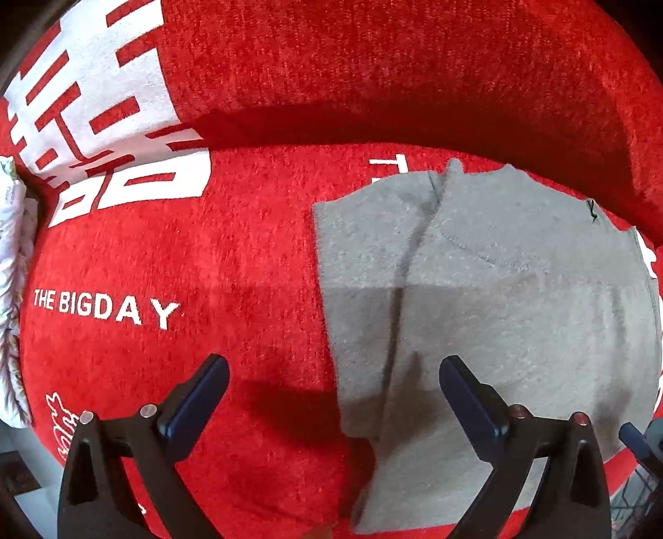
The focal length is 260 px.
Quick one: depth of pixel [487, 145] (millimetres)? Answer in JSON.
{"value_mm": 178}

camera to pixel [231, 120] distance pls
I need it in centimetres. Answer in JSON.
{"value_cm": 18.4}

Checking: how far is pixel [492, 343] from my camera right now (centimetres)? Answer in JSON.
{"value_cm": 13.9}

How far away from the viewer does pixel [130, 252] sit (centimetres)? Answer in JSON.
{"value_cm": 19.9}

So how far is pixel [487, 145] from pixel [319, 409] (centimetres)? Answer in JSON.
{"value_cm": 26.1}

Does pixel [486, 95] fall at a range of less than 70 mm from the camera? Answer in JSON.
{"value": false}

